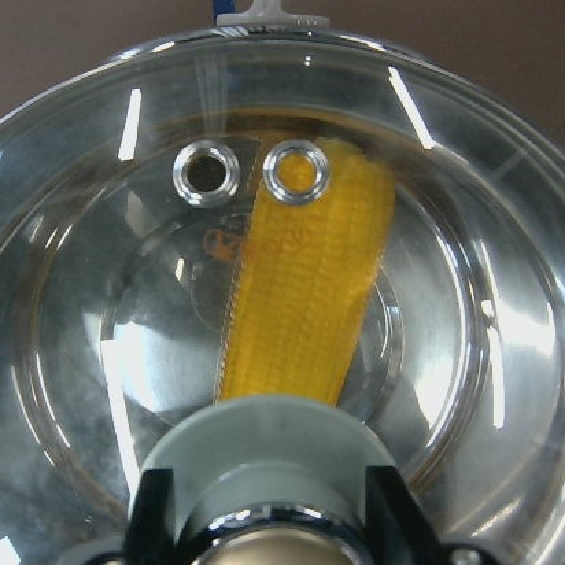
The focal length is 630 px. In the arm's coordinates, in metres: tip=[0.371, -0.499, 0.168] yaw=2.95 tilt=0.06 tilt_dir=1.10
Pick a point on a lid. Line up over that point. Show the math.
Lid: pixel (40, 329)
Spot straight below the gripper: (269, 501)
Gap right in the picture ~ -0.088 m
Gap up in the picture ~ 0.019 m
Picture right, in the arm's axes = (cos(yaw), sin(yaw)) = (cos(2.95), sin(2.95)) = (-0.982, 0.190)
Picture up, in the arm's axes = (-sin(yaw), cos(yaw)) = (-0.190, -0.982)
Move = gap right * picture right + gap up * picture up = -0.088 * (-0.982, 0.190) + 0.019 * (-0.190, -0.982) = (0.083, -0.035) m
Target = tip + move = (0.371, -0.499) + (0.083, -0.035) = (0.454, -0.534) m
Length of the move = sqrt(0.083**2 + (-0.035)**2) = 0.090 m
Lined up before the move (within 0.02 m)? 0.090 >= 0.02, so no
